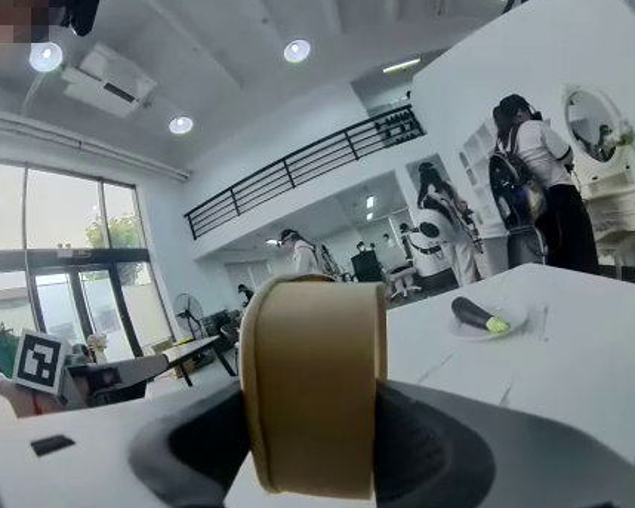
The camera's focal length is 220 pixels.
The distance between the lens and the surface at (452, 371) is 263 millimeters.
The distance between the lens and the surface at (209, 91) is 4361 millimeters.
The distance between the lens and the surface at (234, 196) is 4990 millimeters.
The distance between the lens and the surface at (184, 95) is 4123 millimeters.
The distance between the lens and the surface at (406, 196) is 4025 millimeters.
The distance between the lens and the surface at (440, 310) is 524 millimeters.
